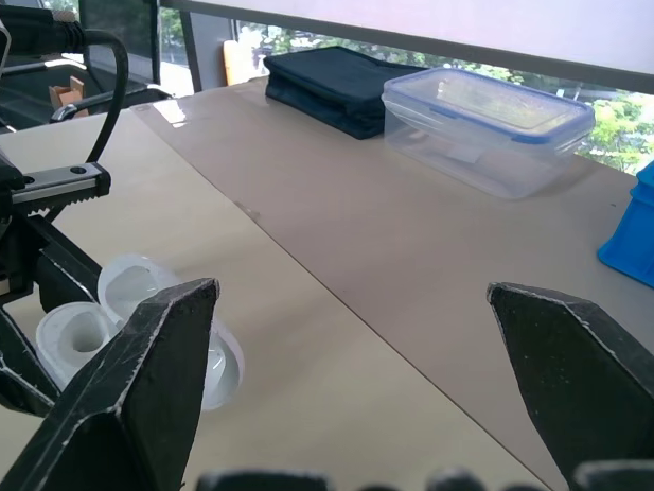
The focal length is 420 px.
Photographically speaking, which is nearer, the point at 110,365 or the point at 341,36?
the point at 110,365

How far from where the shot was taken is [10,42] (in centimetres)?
13.8

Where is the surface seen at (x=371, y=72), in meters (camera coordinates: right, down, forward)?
(0.069, -0.268, 0.641)

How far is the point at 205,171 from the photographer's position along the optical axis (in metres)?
0.503

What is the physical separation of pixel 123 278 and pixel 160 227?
0.293 meters

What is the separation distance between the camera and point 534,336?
82 millimetres

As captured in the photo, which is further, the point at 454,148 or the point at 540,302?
the point at 454,148

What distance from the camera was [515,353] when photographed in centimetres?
9.0

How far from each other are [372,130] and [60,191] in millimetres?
458

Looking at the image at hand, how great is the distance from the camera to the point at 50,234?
0.521 feet

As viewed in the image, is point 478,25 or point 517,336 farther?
point 478,25

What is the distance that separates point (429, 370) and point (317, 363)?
0.248ft

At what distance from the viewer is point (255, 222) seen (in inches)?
16.35

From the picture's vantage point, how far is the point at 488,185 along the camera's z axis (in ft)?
1.525

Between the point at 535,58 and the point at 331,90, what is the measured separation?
0.337 m

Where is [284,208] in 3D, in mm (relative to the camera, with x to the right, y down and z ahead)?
(-45, -39, 436)

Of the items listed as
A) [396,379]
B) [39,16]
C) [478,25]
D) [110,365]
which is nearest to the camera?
[110,365]

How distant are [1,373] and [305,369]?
18.8cm

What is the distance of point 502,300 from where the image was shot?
9.6cm

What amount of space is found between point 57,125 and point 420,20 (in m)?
0.619

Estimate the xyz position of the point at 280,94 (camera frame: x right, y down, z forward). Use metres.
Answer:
(-0.074, -0.239, 0.657)

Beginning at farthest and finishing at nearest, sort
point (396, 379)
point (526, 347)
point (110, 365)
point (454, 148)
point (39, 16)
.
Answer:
point (454, 148) > point (396, 379) > point (39, 16) > point (526, 347) > point (110, 365)

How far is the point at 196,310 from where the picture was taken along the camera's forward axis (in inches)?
3.45
